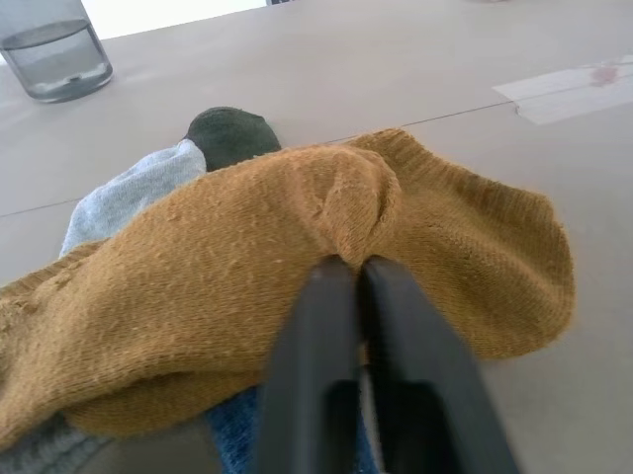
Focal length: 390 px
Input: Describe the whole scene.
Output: A mustard-yellow knitted item lies over blue, grey and dark green fabric on a pale tabletop, with the gripper's dark fingers touching or close to it. A clear glass with liquid stands at the upper left. A strip of light tape with a reddish mark is stuck to the table at the upper right.
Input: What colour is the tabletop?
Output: Pale grey-beige
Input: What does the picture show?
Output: A dark gripper is at a mustard-yellow knitted cloth item lying on a pile of other fabric pieces on a pale table.
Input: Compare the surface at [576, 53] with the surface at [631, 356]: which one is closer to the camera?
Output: surface at [631, 356]
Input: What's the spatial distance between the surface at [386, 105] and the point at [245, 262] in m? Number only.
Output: 0.201
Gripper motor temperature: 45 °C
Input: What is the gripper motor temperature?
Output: 45 °C
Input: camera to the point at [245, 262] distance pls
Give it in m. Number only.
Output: 0.103
